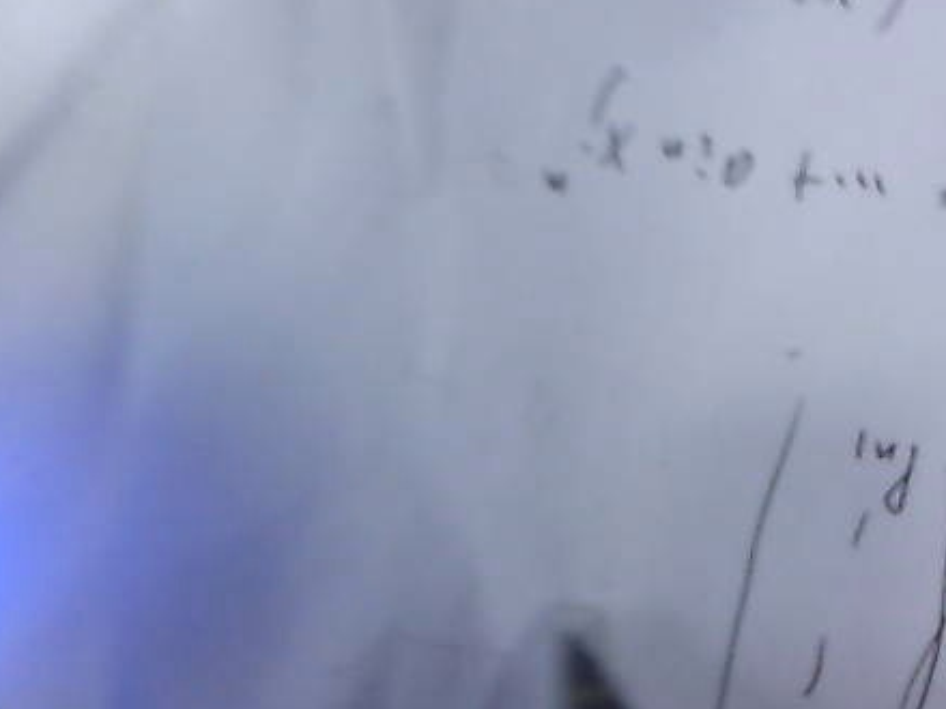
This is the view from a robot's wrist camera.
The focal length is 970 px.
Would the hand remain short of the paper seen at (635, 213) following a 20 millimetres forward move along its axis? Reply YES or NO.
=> YES
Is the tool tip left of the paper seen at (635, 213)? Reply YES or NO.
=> YES
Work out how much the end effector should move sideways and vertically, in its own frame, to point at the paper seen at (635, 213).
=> right 26 millimetres / up 28 millimetres
